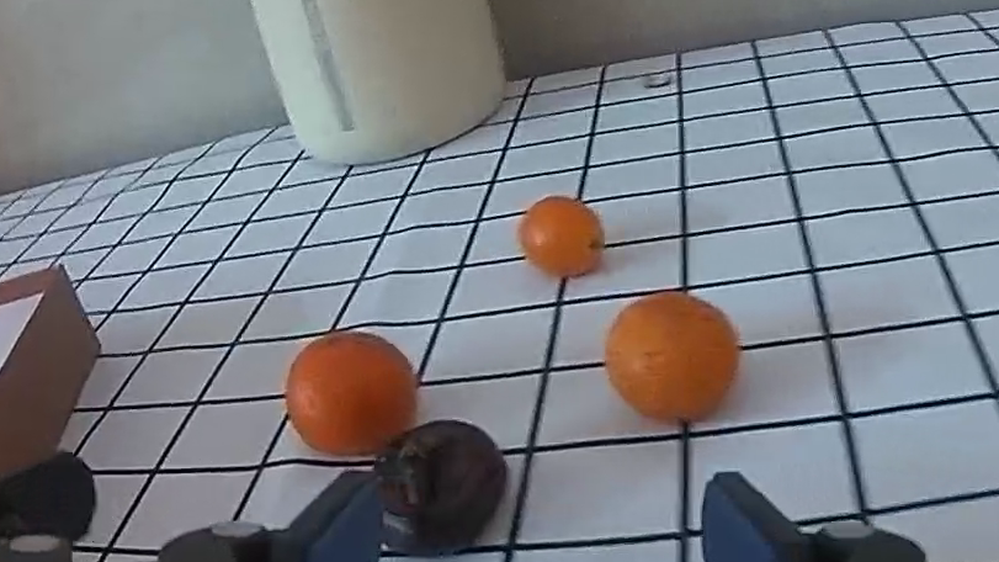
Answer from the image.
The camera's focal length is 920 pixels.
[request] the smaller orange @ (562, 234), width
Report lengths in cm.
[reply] 3.3 centimeters
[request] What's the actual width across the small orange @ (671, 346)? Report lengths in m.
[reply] 0.039 meters
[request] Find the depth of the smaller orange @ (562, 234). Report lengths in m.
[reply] 0.346 meters
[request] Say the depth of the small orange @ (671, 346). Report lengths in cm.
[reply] 25.6 centimeters
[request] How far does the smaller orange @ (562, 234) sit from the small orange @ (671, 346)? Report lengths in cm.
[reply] 10.1 centimeters
